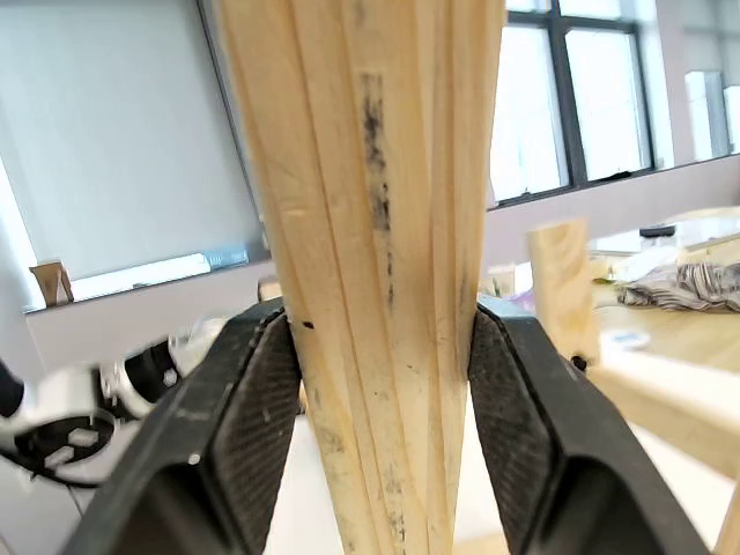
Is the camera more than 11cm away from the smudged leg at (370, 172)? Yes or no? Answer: No
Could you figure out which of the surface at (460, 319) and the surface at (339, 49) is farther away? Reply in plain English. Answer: The surface at (460, 319), it's more distant.
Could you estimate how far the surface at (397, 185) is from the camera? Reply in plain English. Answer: Around 6.3cm.
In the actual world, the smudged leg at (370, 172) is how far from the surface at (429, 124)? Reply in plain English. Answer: About 1.3cm, straight-line.
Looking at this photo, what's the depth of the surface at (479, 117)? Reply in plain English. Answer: It's about 6.3cm away.
